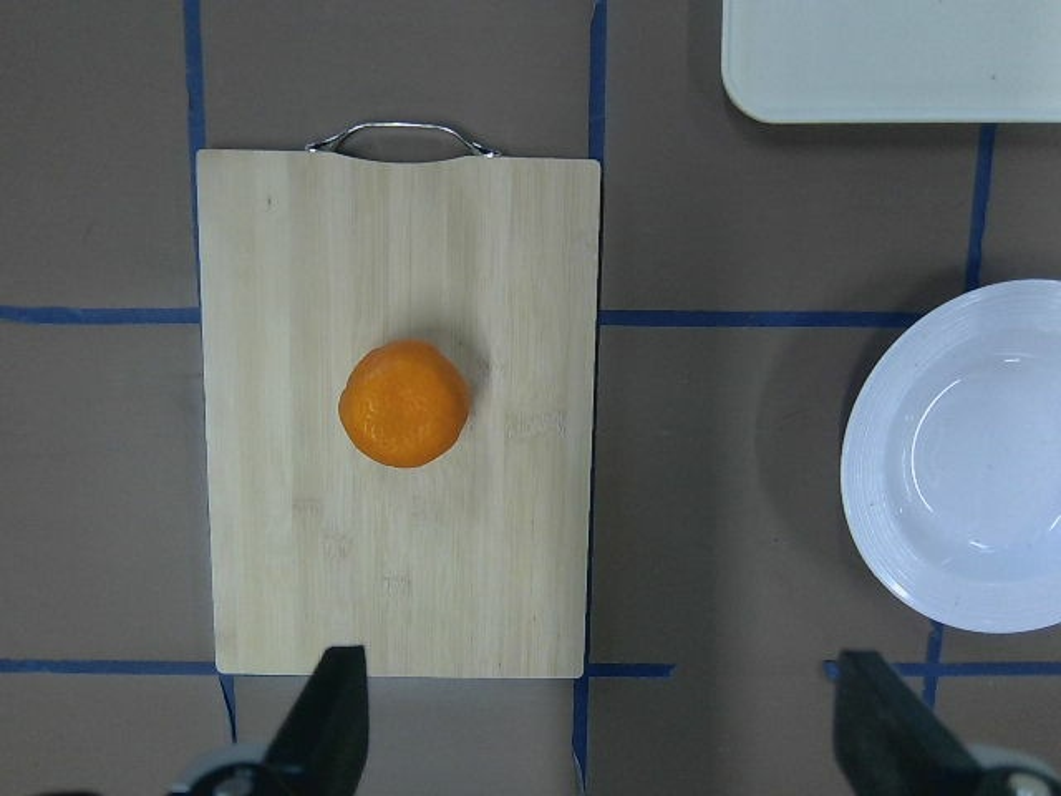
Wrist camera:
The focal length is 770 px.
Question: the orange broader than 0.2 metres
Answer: no

